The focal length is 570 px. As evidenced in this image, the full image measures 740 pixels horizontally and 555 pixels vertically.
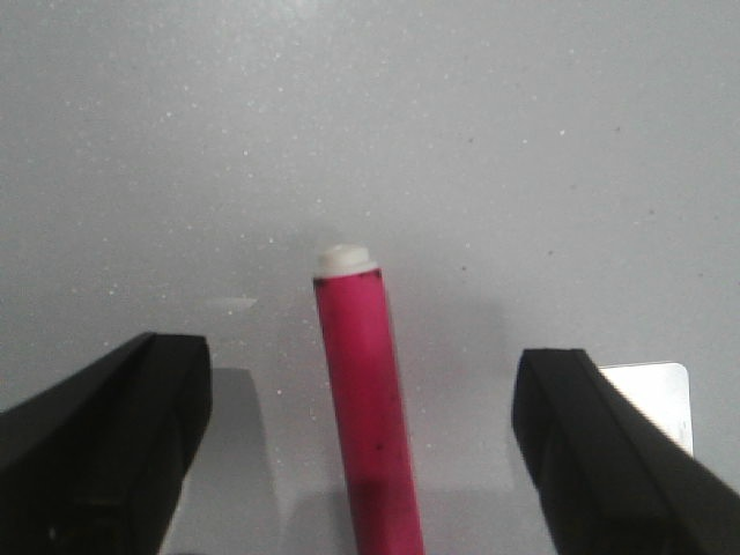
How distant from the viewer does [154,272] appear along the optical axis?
14.1cm

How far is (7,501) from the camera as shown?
0.206 ft

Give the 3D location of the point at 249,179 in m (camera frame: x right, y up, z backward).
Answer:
(-0.030, 0.018, -0.140)

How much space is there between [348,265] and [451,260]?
27 millimetres

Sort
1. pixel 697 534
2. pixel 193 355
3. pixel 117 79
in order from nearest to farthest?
pixel 697 534 < pixel 193 355 < pixel 117 79

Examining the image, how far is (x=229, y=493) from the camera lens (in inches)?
5.58

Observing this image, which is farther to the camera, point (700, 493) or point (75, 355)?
point (75, 355)

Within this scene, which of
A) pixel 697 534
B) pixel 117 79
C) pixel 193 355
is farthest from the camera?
pixel 117 79

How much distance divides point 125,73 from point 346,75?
0.054 m

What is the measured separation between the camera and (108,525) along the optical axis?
0.069 meters

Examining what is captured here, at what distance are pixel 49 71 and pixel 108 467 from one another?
107mm

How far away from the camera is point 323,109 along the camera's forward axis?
0.140 meters

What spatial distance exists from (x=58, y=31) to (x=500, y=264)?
0.401 ft

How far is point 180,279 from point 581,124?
10.6 cm

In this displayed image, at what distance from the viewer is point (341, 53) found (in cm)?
14.0

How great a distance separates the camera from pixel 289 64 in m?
0.140

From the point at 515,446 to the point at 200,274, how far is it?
8.9 centimetres

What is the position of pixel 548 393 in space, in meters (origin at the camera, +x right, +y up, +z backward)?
(0.029, -0.023, -0.094)

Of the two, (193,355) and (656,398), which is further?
(656,398)

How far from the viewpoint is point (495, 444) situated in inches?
5.58

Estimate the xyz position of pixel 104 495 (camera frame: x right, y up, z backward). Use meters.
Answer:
(-0.032, -0.030, -0.070)

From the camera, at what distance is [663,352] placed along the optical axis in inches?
5.57
